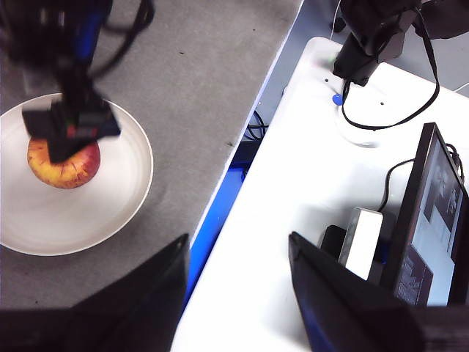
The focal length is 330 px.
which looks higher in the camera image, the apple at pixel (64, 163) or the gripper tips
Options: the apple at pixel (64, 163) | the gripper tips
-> the apple at pixel (64, 163)
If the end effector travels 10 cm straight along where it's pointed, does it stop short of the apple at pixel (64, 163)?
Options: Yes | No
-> Yes
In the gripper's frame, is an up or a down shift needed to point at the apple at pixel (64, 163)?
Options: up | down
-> down
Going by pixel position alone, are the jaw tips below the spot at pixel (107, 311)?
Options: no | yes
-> no
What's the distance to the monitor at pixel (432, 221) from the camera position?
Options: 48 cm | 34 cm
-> 34 cm
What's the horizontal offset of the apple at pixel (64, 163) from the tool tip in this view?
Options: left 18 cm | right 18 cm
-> left 18 cm
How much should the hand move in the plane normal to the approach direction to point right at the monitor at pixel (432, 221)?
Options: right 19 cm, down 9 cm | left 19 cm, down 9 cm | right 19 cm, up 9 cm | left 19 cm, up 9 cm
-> right 19 cm, down 9 cm
